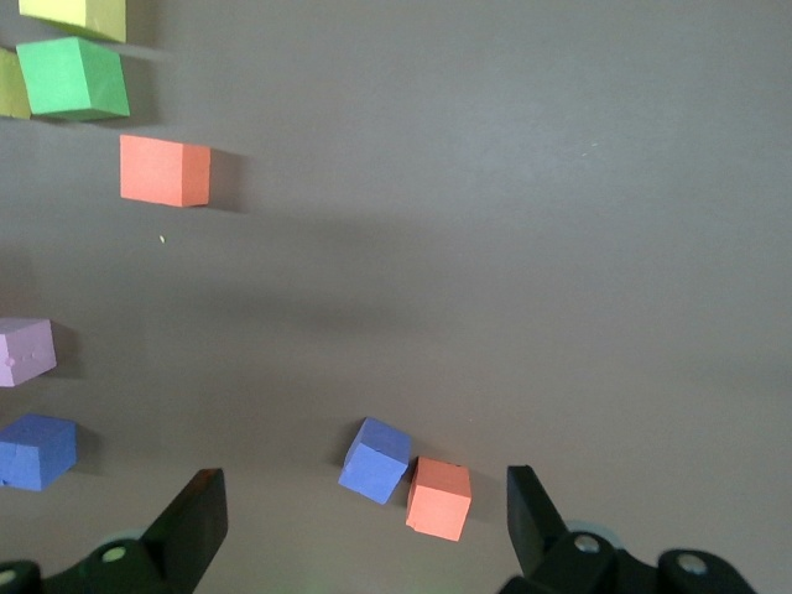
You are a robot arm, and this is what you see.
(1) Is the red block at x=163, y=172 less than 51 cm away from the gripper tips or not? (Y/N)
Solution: Y
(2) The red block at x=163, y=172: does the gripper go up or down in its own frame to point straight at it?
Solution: up
